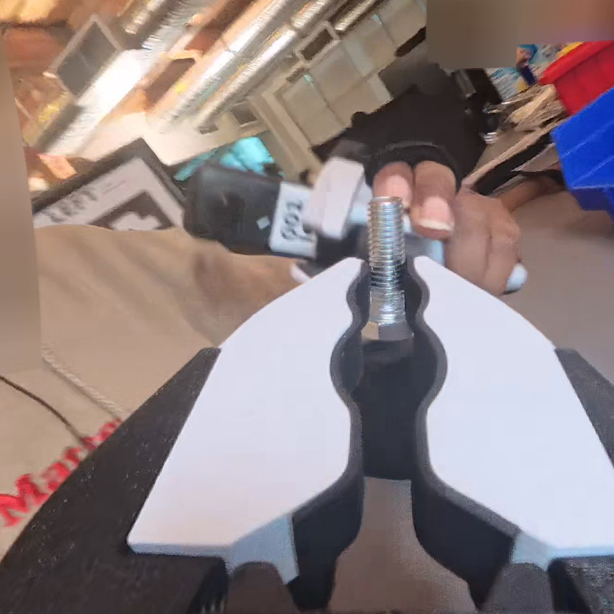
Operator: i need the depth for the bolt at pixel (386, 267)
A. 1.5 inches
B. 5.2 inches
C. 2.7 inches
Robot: B.
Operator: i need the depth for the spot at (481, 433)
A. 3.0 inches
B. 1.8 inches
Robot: A.
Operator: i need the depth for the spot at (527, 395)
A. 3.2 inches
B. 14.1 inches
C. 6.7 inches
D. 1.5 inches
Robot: A.
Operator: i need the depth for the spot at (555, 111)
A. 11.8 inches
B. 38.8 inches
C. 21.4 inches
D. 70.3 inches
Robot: B.
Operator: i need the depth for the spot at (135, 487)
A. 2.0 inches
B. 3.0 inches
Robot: B.
